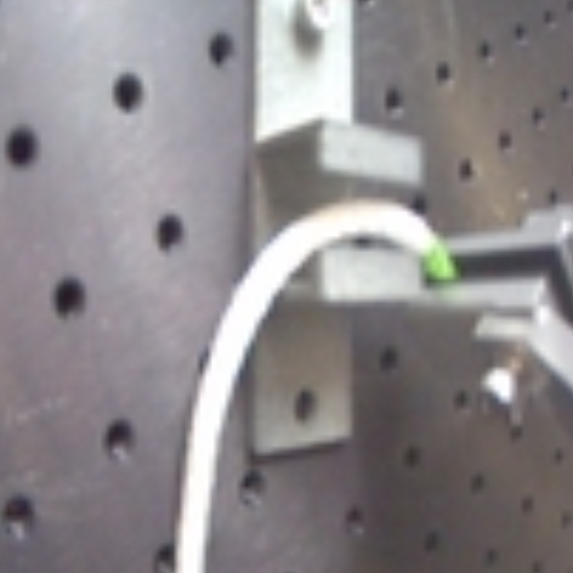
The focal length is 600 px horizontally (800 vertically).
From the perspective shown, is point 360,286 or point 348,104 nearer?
point 360,286

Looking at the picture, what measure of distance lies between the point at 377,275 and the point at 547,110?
5.21 inches

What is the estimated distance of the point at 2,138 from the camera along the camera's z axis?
0.11 m

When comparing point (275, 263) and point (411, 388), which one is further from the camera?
point (411, 388)

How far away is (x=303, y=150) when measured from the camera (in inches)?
4.89

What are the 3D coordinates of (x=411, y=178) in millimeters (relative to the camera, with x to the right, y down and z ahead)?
(28, -18, 131)

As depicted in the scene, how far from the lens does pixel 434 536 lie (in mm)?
182

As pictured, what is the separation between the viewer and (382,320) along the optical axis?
0.16m

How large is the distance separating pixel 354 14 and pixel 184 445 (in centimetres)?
9.7

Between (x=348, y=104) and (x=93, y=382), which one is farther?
(x=348, y=104)

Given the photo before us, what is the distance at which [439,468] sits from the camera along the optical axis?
180mm

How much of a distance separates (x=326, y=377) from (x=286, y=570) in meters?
0.04

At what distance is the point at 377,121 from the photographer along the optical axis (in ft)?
0.54

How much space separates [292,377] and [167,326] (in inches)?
1.28

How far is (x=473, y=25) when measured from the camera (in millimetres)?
188

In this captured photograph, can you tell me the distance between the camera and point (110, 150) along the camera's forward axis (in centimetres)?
12.1

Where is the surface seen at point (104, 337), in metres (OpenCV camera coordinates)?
(-0.038, 0.008, 0.121)
